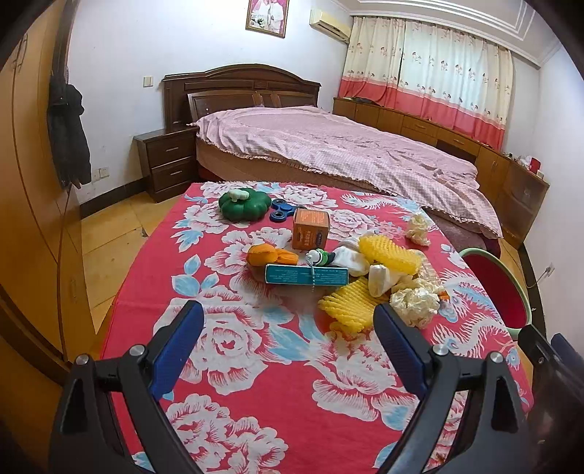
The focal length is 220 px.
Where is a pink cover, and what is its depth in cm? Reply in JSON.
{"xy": [321, 150], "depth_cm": 102.0}
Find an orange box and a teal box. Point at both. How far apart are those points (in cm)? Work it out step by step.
Orange box: at (311, 224), depth ≈ 30.3 cm
Teal box: at (276, 274), depth ≈ 23.2 cm
Gap across the image ≈ 7.1 cm
Depth gap = 30.3 − 23.2 = 7.1 cm
Total distance = √(gap across the image² + depth gap²) = √(7.1² + 7.1²) = 10.0 cm
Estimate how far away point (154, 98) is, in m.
1.300
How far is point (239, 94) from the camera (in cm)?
179.5
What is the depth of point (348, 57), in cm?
258.8
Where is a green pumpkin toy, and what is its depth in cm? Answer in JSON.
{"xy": [240, 204], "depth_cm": 37.0}
